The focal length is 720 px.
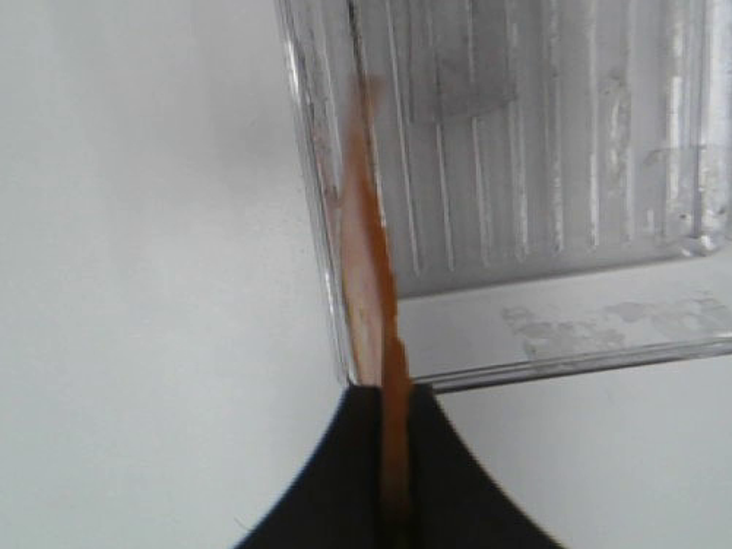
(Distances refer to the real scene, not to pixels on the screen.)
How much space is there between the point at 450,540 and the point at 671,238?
18.2cm

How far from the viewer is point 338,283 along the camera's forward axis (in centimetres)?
23.0

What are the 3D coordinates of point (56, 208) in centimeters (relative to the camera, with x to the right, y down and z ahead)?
(-9.2, -2.0, 21.6)

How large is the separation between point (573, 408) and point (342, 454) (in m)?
0.175

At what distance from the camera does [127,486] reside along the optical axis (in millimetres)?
252

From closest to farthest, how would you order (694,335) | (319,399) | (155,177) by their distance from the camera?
(694,335)
(155,177)
(319,399)

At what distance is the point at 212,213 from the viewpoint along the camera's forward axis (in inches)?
8.64

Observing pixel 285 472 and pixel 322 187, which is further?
pixel 285 472

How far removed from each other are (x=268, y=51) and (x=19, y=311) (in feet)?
0.365

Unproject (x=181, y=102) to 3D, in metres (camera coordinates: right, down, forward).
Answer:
(-0.053, -0.049, 0.207)

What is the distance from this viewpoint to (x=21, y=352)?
23.3 centimetres

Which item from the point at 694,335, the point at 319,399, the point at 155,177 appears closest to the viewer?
the point at 694,335

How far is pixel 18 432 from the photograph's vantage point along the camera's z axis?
24.3cm

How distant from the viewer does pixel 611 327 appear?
0.664 feet

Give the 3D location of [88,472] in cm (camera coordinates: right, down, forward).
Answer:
(-9.3, 6.6, 24.9)

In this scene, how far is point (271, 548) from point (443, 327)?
0.167 m

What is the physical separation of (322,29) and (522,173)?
7.3 cm

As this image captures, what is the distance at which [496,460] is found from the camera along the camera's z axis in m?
0.256

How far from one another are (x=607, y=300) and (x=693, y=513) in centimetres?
9.3

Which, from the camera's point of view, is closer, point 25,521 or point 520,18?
point 520,18

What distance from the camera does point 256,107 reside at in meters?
0.209

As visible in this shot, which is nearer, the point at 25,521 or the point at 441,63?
the point at 441,63

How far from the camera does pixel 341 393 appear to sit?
0.801ft
